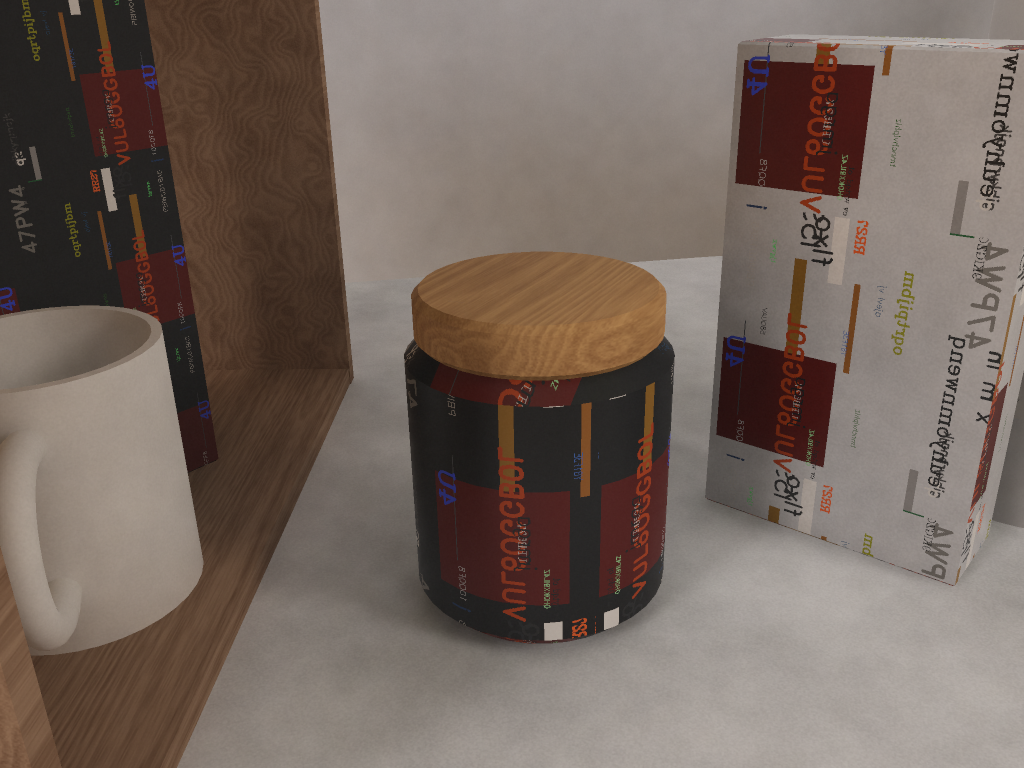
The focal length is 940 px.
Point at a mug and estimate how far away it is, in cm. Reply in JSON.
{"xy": [91, 477], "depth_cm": 25.0}
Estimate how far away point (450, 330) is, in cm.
24.3
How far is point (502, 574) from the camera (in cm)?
26.1
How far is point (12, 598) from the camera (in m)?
0.162
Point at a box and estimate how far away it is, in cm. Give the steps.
Position in the image: (872, 292)
Opposite edges: (855, 551), (893, 37)
Apparent size = sqrt((893 - 855)**2 + (551 - 37)**2) = 515 px
Real size ~ 16.1 cm
Distance = focal length * real size / apparent size = 940 * 16.1 / 515 = 29.4 cm
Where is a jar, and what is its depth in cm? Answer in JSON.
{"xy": [540, 441], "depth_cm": 24.3}
